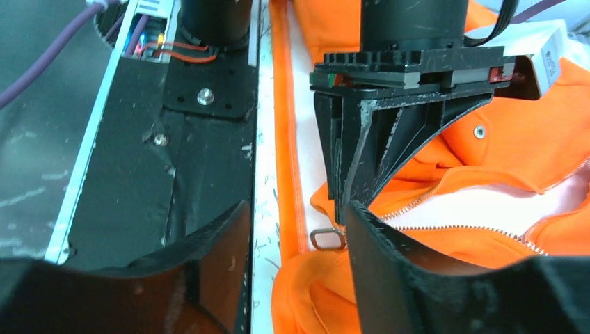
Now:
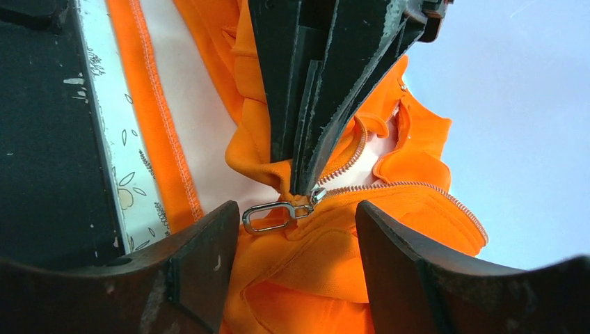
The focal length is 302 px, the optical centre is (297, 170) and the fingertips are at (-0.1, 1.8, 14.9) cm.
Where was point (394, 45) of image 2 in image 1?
[435, 119]
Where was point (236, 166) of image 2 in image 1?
[312, 201]
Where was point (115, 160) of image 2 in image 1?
[258, 193]
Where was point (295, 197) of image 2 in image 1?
[339, 226]
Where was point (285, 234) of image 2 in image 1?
[338, 251]
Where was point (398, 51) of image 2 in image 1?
[442, 122]
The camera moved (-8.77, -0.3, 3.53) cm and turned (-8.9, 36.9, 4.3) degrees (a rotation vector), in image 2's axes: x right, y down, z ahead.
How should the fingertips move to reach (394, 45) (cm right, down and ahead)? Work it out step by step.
In image 1: (435, 119)
Lens distortion: small
Corrected for the turn = (435, 119) rotated by (8.9, -36.9, -4.3) degrees = (226, 70)
Shift in x = 226 - 394 = -168 px
Pixels from centre = 226 - 297 = -71 px
Depth = (focal length * move right - pixels from centre * move ahead) / shift = (302 * (-8.77) - (-71) * 3.53) / (-168) = (-2648.54 - (-250.63)) / (-168) = -2397.91 / (-168) = 14.3 cm
Right of the camera = (x - centre x) * depth / focal length = (394 - 297) * 14.3 / 302 = 4.6 cm
Down from the camera = (y - centre y) * depth / focal length = (45 - 170) * 14.3 / 302 = -5.9 cm
Offset = (right, down, depth) - fingertips = (4.6, -5.9, 14.3) - (-0.1, 1.8, 14.9) = (4.7, -7.7, -0.6) cm
If I closed now, would that point be between the fingertips? no
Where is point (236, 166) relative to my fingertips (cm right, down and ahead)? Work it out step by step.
In image 1: (312, 201)
Lens distortion: small
Corrected for the turn = (312, 201) rotated by (8.9, -36.9, -4.3) degrees = (94, 161)
Shift in x = 94 - 236 = -142 px
Pixels from centre = 94 - 297 = -203 px
Depth = (focal length * move right - pixels from centre * move ahead) / shift = (302 * (-8.77) - (-203) * 3.53) / (-142) = (-2648.54 - (-716.59)) / (-142) = -1931.95 / (-142) = 13.6 cm
Right of the camera = (x - centre x) * depth / focal length = (236 - 297) * 13.6 / 302 = -2.7 cm
Down from the camera = (y - centre y) * depth / focal length = (166 - 170) * 13.6 / 302 = -0.2 cm
Offset = (right, down, depth) - fingertips = (-2.7, -0.2, 13.6) - (-0.1, 1.8, 14.9) = (-2.6, -2.0, -1.3) cm
If I closed now, would that point be between the fingertips? no
